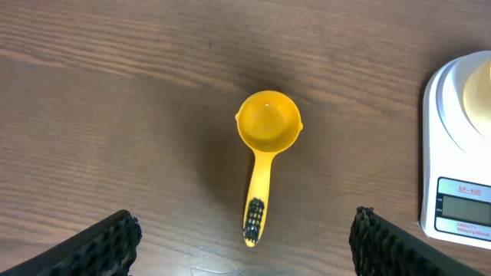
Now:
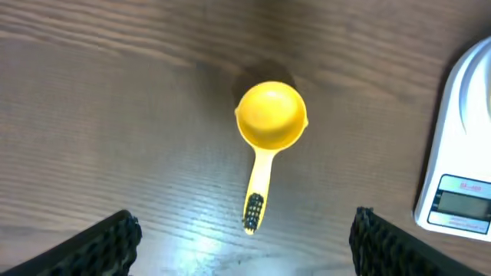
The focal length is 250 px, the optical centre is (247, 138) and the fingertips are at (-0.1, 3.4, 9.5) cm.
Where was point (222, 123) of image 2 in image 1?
[222, 136]
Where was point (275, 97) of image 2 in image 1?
[272, 103]
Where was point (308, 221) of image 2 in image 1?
[312, 232]
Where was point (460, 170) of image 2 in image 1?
[455, 173]
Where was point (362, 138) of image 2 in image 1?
[356, 148]
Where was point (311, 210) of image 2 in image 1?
[313, 220]
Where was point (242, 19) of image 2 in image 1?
[241, 51]
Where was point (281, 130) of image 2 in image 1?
[279, 134]
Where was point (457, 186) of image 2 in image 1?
[456, 190]
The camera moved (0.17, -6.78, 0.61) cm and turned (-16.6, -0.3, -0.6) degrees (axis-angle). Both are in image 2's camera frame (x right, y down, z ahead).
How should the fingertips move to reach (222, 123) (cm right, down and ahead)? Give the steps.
Same point in image 1: (222, 136)
Lens distortion: small
With the camera's turn undone = (222, 136) rotated by (16.6, 0.3, 0.6) degrees = (223, 61)
Shift in y = 61 - 123 = -62 px
Pixels from centre = 61 - 138 = -77 px
Depth = (focal length * move down - pixels from centre * move ahead) / shift = (250 * (-6.78) - (-77) * 0.61) / (-62) = (-1695 - (-46.97)) / (-62) = -1648.03 / (-62) = 26.6 cm
Right of the camera = (x - centre x) * depth / focal length = (222 - 247) * 26.6 / 250 = -2.7 cm
Down from the camera = (y - centre y) * depth / focal length = (123 - 138) * 26.6 / 250 = -1.6 cm
Offset = (right, down, depth) - fingertips = (-2.7, -1.6, 26.6) - (-0.1, 3.4, 9.5) = (-2.6, -5.0, 17.1) cm
Between the fingers? no
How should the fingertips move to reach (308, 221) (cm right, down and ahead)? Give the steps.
Same point in image 1: (312, 232)
Lens distortion: small
With the camera's turn undone = (312, 232) rotated by (16.6, 0.3, 0.6) degrees = (309, 156)
Shift in y = 156 - 221 = -65 px
Pixels from centre = 156 - 138 = 18 px
Depth = (focal length * move down - pixels from centre * move ahead) / shift = (250 * (-6.78) - 18 * 0.61) / (-65) = (-1695 - 10.98) / (-65) = -1705.98 / (-65) = 26.2 cm
Right of the camera = (x - centre x) * depth / focal length = (308 - 247) * 26.2 / 250 = 6.4 cm
Down from the camera = (y - centre y) * depth / focal length = (221 - 138) * 26.2 / 250 = 8.7 cm
Offset = (right, down, depth) - fingertips = (6.4, 8.7, 26.2) - (-0.1, 3.4, 9.5) = (6.5, 5.3, 16.7) cm
Between the fingers? no
